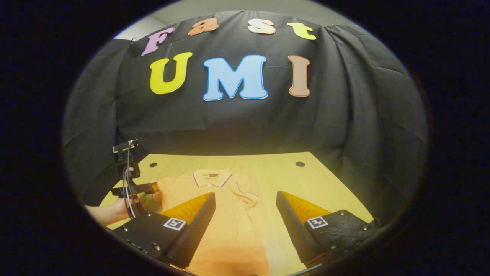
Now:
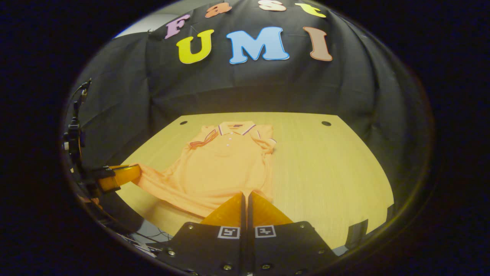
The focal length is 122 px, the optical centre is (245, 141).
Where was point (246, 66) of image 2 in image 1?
[221, 104]
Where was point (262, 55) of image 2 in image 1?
[239, 92]
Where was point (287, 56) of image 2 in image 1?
[265, 95]
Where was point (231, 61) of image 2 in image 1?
[205, 97]
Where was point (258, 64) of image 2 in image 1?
[234, 103]
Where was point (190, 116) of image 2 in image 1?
[159, 156]
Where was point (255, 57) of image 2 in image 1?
[231, 94]
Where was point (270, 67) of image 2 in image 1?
[246, 107]
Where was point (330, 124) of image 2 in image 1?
[303, 164]
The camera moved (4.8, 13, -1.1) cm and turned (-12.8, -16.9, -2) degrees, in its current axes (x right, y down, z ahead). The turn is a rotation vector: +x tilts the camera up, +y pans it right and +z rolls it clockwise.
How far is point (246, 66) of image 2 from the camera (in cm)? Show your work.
Same point in image 1: (221, 104)
Lens distortion: too large to triangulate
Depth: about 57.2 cm
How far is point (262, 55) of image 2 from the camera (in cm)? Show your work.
Same point in image 1: (239, 92)
Lens distortion: too large to triangulate
Depth: about 51.0 cm
